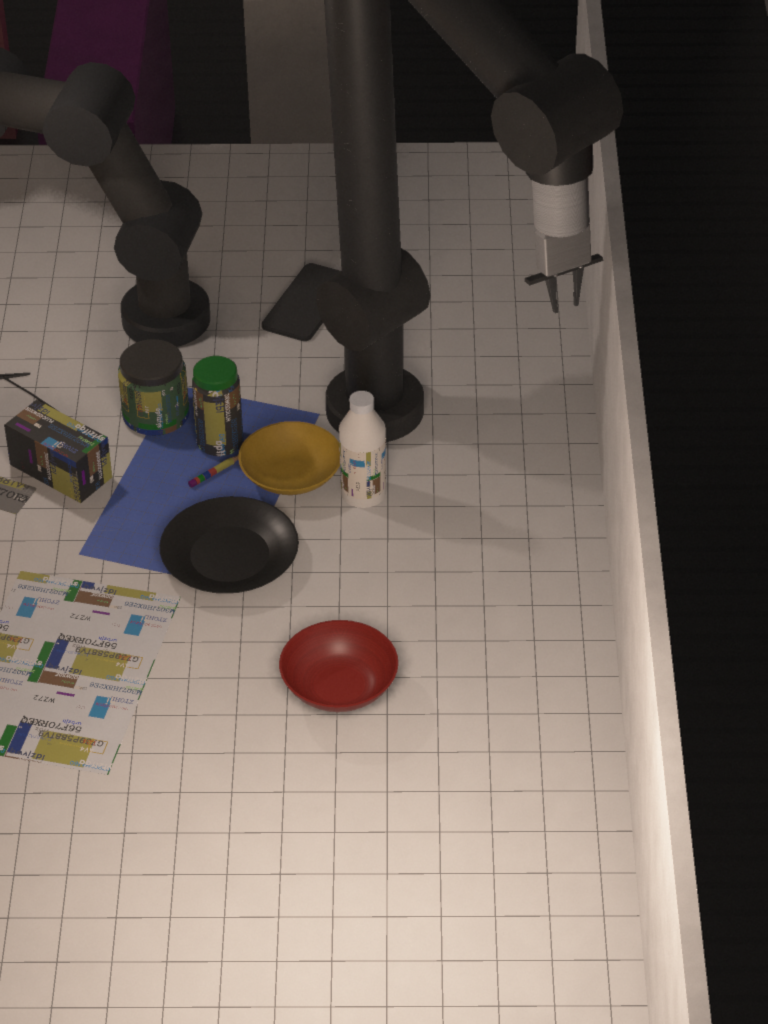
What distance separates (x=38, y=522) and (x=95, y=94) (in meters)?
0.559

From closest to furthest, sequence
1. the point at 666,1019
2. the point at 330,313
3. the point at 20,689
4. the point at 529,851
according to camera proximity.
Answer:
the point at 666,1019
the point at 529,851
the point at 20,689
the point at 330,313

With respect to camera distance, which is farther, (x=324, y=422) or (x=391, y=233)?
(x=324, y=422)

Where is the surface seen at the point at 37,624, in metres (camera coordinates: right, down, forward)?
(-0.426, 0.138, 3.144)

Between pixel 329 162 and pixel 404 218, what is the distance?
0.588ft

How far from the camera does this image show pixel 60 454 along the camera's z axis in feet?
10.704

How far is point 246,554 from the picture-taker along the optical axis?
322.4cm

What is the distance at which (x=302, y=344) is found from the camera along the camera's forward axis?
3.529 m

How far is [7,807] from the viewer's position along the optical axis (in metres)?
2.933

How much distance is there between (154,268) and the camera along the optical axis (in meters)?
3.438

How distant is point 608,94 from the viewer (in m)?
2.839

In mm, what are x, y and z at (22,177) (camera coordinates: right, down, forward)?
(-540, -499, 3816)

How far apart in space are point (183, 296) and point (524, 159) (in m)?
0.790

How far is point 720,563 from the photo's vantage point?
444.6 centimetres

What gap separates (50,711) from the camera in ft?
9.973

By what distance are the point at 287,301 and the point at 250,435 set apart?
0.314 metres
